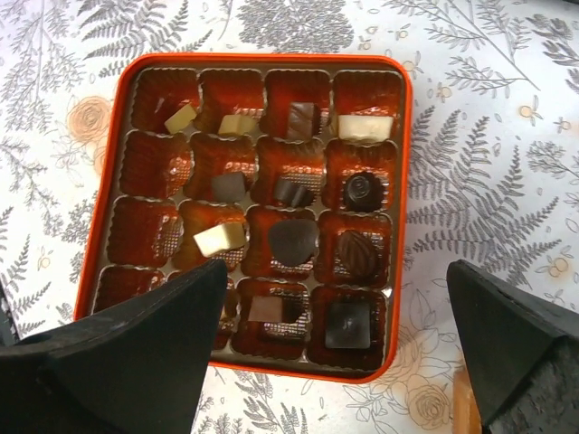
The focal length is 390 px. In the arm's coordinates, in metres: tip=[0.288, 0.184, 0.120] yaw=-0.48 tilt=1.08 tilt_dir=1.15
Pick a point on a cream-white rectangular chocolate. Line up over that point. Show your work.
Cream-white rectangular chocolate: pixel (359, 128)
Where the gripper would land: (357, 281)
Offset right in the picture ~ 0.004 m
Offset up in the picture ~ 0.098 m
Picture right, in the arm's axes = (cos(yaw), sin(yaw)) = (cos(-0.48), sin(-0.48)) = (0.887, -0.462)
Picture up, in the arm's axes = (-sin(yaw), cos(yaw)) = (0.462, 0.887)
Move = offset right * picture right + offset up * picture up = 0.004 * (0.887, -0.462) + 0.098 * (0.462, 0.887) = (0.049, 0.085) m
New position = tip + move = (0.288, 0.184) + (0.049, 0.085) = (0.337, 0.269) m
Distance to move = sqrt(0.049**2 + 0.085**2) = 0.098 m
Lined up already (within 0.02 m)? 0.098 >= 0.02, so no
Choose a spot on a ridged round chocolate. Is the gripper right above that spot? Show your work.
Ridged round chocolate: pixel (357, 252)
Where the gripper would land: (357, 281)
Offset right in the picture ~ 0.001 m
Offset up in the picture ~ 0.018 m
Picture right, in the arm's axes = (cos(yaw), sin(yaw)) = (cos(-0.48), sin(-0.48)) = (0.887, -0.462)
Picture up, in the arm's axes = (-sin(yaw), cos(yaw)) = (0.462, 0.887)
Move = offset right * picture right + offset up * picture up = 0.001 * (0.887, -0.462) + 0.018 * (0.462, 0.887) = (0.009, 0.016) m
New position = tip + move = (0.288, 0.184) + (0.009, 0.016) = (0.297, 0.200) m
Distance to move = sqrt(0.009**2 + 0.016**2) = 0.018 m
Lined up (within 0.02 m)? 0.018 < 0.02, so yes
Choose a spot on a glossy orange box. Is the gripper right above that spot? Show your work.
Glossy orange box: pixel (157, 207)
Where the gripper would land: (357, 281)
Offset right in the picture ~ -0.134 m
Offset up in the picture ~ 0.051 m
Picture right, in the arm's axes = (cos(yaw), sin(yaw)) = (cos(-0.48), sin(-0.48)) = (0.887, -0.462)
Picture up, in the arm's axes = (-sin(yaw), cos(yaw)) = (0.462, 0.887)
Move = offset right * picture right + offset up * picture up = -0.134 * (0.887, -0.462) + 0.051 * (0.462, 0.887) = (-0.095, 0.107) m
New position = tip + move = (0.288, 0.184) + (-0.095, 0.107) = (0.193, 0.291) m
Distance to move = sqrt((-0.095)**2 + 0.107**2) = 0.143 m
Lined up (within 0.02 m)? 0.143 >= 0.02, so no
